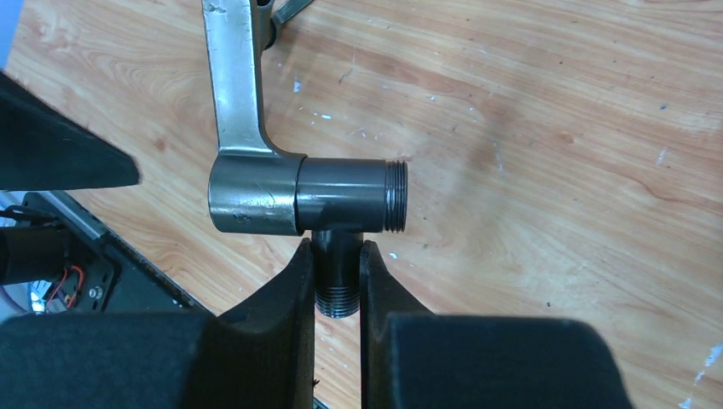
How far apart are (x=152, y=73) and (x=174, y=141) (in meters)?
0.085

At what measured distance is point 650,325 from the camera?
21.3 centimetres

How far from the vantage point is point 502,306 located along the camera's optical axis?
0.804 feet

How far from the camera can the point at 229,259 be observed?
340mm

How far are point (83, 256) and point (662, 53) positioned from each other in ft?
1.807

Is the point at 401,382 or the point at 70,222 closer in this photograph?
the point at 401,382

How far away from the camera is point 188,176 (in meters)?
0.365

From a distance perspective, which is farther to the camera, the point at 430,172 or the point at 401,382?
the point at 430,172

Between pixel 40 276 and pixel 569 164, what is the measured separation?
0.528m

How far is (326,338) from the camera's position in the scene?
298mm

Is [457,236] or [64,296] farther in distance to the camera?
[64,296]

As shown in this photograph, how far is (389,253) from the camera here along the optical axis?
10.96 inches

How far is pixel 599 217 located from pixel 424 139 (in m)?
0.124

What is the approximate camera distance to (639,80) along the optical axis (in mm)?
218

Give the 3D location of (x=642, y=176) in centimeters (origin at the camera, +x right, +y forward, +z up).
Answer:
(17.0, 21.7, 1.5)

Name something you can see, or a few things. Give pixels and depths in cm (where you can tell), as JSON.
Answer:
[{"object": "dark-grey T-shaped water faucet", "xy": [341, 196]}, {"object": "long silvery lever handle", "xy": [234, 77], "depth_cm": 11.3}]

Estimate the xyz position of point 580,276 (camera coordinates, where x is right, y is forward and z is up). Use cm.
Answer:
(13.9, 22.8, -4.6)

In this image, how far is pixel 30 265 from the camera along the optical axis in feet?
1.269
